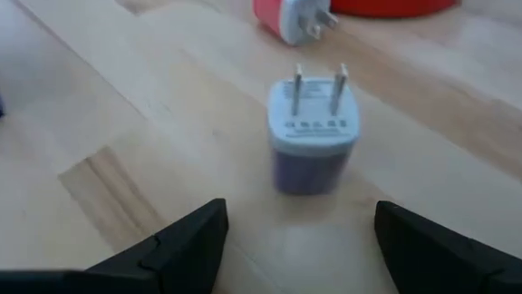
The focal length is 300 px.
The real-world width of the purple plug charger is close to 2.8 cm.
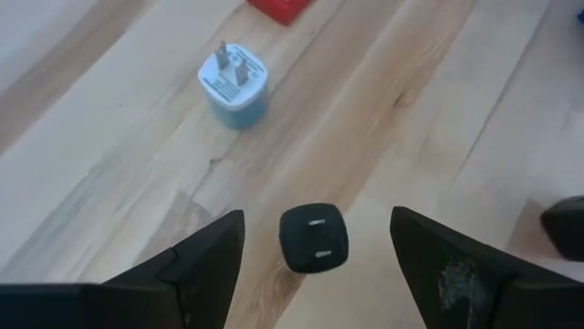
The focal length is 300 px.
The real-world width of the small plug adapter is close to 3.0 cm.
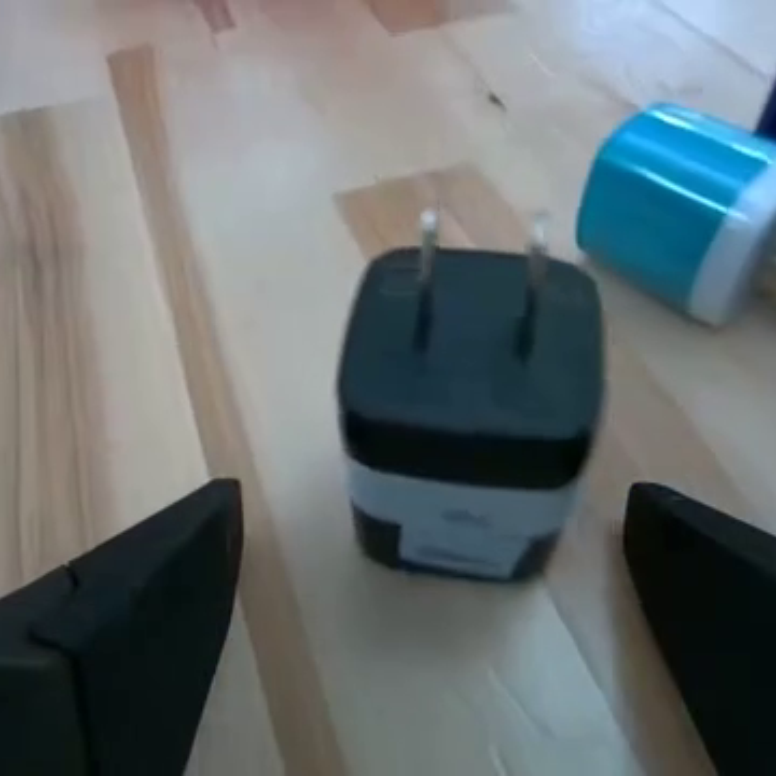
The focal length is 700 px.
The real-world width of the black plug block is close to 2.9 cm.
